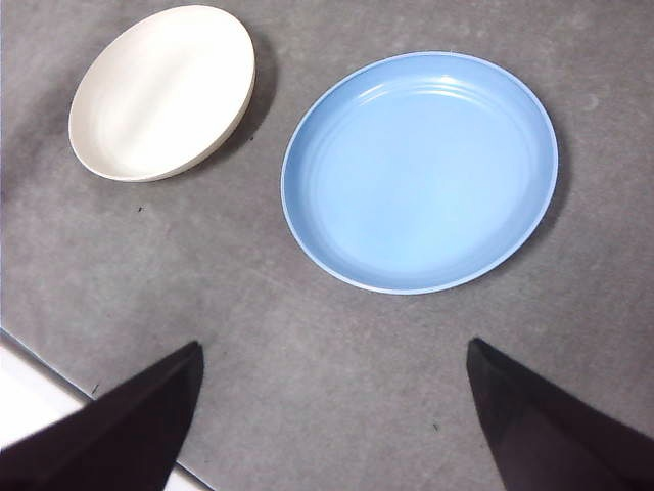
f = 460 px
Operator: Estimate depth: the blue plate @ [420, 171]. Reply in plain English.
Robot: Approximately 35.7 cm.
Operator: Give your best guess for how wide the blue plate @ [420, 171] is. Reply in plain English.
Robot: About 19.9 cm across.
